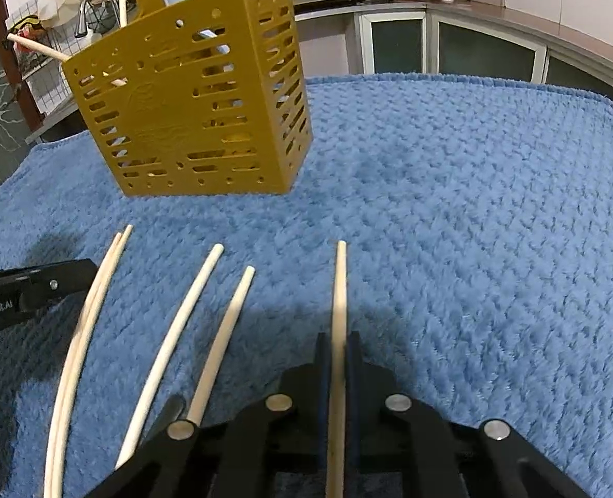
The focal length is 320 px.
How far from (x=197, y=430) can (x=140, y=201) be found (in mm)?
211

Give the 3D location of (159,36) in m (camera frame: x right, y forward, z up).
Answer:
(-0.081, 0.130, 0.113)

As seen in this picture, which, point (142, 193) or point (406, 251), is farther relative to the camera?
point (142, 193)

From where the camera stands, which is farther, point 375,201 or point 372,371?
point 375,201

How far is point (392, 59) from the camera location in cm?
106.7

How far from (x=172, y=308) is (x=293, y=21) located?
0.190 metres

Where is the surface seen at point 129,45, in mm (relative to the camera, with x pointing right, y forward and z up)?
(-104, 135, 115)

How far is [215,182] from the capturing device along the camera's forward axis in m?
0.205

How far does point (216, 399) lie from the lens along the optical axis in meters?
0.120

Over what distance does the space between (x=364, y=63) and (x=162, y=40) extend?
1.116 m

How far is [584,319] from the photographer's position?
0.107 metres

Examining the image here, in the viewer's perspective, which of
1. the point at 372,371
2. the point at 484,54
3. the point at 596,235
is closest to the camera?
the point at 372,371

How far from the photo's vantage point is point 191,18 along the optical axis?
0.399 ft

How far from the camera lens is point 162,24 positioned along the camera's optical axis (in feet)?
0.409

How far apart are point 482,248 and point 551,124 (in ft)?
0.652

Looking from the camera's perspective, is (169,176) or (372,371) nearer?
(372,371)

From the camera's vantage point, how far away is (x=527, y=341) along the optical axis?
0.361 feet

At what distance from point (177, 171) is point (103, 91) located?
8.1cm

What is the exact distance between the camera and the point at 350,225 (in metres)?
0.172

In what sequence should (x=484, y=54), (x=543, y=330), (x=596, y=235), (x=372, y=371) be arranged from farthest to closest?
1. (x=484, y=54)
2. (x=596, y=235)
3. (x=543, y=330)
4. (x=372, y=371)

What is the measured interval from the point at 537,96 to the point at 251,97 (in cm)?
31.8

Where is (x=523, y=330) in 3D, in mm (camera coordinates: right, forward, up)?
(95, 114, -36)

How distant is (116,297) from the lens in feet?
0.551
